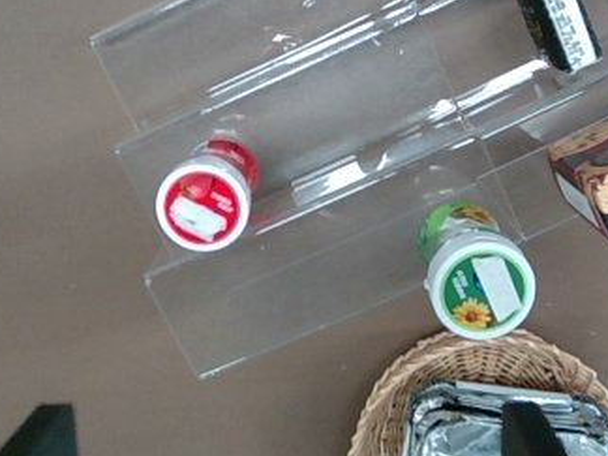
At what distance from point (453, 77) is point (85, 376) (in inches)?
15.46

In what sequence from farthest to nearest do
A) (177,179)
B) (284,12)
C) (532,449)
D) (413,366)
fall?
(413,366), (284,12), (177,179), (532,449)

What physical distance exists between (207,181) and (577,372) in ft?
1.13

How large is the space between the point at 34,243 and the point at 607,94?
0.47 meters

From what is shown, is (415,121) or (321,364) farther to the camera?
(321,364)

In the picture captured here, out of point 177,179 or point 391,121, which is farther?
point 391,121

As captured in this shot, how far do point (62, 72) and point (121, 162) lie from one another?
81mm

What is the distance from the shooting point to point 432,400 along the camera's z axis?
0.58m

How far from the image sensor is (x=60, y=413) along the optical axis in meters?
0.14

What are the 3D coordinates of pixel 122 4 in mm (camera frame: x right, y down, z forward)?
(-135, -167, 551)

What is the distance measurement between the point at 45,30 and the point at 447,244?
36.3 centimetres

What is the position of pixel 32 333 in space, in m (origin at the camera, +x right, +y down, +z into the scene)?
(-0.224, 0.086, 0.646)

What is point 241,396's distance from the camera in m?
0.65

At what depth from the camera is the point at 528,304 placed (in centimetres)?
36.5

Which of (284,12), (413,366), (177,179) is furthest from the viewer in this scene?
(413,366)

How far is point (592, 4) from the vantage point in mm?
533

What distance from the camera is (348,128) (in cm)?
56.9

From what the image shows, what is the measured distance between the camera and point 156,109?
57.2cm

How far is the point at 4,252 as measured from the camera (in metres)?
0.62

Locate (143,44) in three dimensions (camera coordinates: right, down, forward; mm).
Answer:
(-121, -139, 556)

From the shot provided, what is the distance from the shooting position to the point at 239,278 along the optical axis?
0.51 m

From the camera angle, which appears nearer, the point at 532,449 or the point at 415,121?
the point at 532,449

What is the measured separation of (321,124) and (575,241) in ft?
0.73
